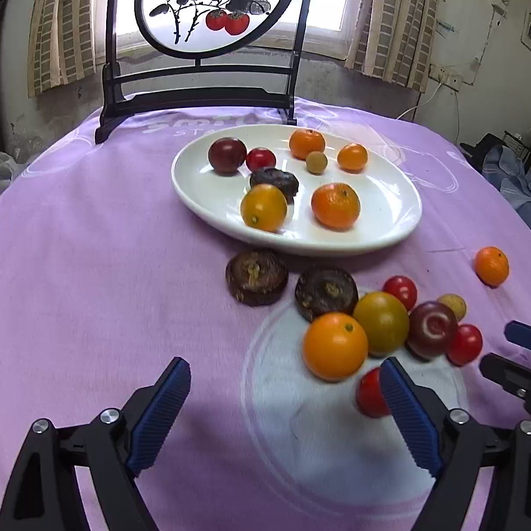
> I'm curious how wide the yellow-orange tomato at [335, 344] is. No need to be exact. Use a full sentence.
A gripper closing on the yellow-orange tomato at [335, 344] needs an opening of about 0.03 m.
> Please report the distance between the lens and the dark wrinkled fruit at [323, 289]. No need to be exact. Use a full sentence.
The range from the camera to the dark wrinkled fruit at [323, 289] is 0.17 m.
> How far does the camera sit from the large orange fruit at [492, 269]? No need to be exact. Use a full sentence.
The large orange fruit at [492, 269] appears at a camera distance of 0.22 m.
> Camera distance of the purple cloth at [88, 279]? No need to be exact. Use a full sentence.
Relative to the camera, the purple cloth at [88, 279] sits at a depth of 0.17 m.
